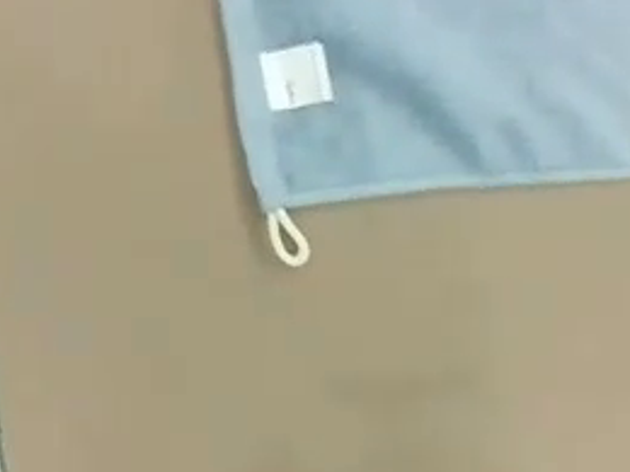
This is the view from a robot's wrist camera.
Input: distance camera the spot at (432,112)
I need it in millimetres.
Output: 493 millimetres
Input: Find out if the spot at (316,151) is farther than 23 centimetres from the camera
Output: Yes
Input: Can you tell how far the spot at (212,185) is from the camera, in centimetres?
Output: 45.5 centimetres
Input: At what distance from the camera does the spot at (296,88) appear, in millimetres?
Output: 468 millimetres
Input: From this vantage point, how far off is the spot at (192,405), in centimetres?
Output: 45.3 centimetres
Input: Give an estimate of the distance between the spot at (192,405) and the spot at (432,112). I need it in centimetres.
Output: 21.0 centimetres
